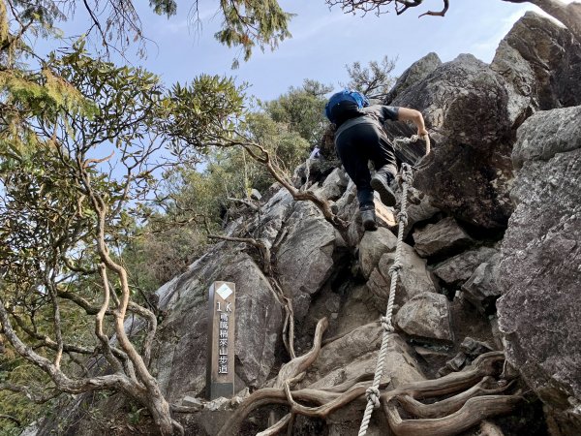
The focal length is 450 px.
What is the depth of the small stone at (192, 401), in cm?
543.4
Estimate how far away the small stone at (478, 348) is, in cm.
443.4
